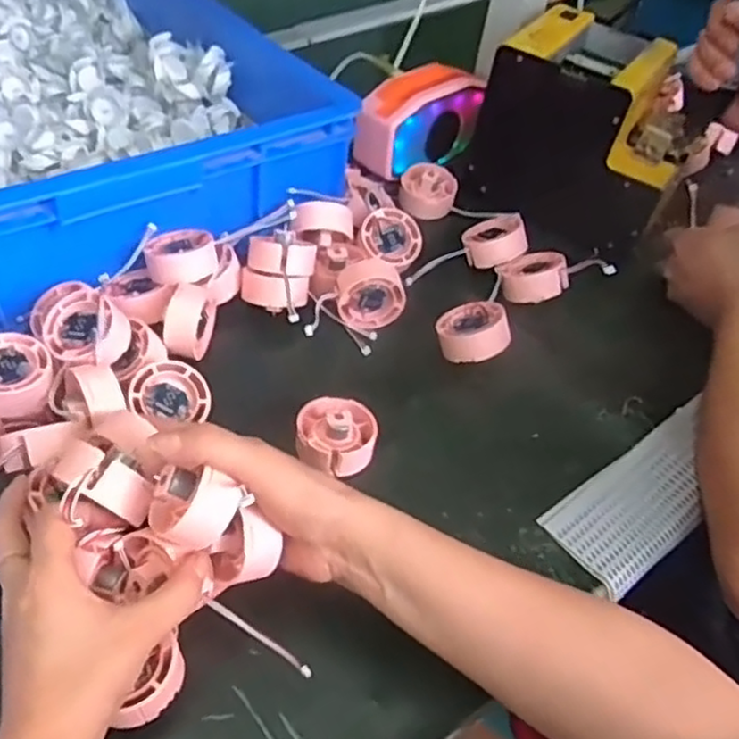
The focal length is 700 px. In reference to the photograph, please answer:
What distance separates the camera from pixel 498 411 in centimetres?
54.2

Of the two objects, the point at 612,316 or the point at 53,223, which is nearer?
the point at 53,223

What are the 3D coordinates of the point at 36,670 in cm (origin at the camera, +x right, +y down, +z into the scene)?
(-14.7, 13.3, 29.3)

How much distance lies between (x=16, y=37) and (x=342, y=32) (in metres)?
0.398

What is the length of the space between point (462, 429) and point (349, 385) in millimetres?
93

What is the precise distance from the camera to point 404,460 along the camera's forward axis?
0.490 metres

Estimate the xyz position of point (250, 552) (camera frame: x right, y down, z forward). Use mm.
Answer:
(-62, 95, 354)

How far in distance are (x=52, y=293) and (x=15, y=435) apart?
0.147 metres

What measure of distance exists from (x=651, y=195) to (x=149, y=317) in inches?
17.16

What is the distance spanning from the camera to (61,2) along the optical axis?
0.831 meters

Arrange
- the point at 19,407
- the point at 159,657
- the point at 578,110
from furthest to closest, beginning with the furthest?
the point at 578,110
the point at 19,407
the point at 159,657

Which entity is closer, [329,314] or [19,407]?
[19,407]

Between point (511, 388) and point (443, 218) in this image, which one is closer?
point (511, 388)

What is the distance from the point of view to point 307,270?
0.581 meters

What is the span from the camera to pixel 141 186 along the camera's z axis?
51.6 cm

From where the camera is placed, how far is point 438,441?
1.677 feet

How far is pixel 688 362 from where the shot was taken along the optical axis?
572 mm

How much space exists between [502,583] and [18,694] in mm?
229

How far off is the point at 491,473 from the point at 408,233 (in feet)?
0.797

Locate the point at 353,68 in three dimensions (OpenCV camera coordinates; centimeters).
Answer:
(-1.8, -31.4, 77.7)

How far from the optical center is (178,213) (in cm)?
56.0

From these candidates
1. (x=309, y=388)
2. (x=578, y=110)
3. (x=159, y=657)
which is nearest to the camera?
(x=159, y=657)

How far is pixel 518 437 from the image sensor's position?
520mm
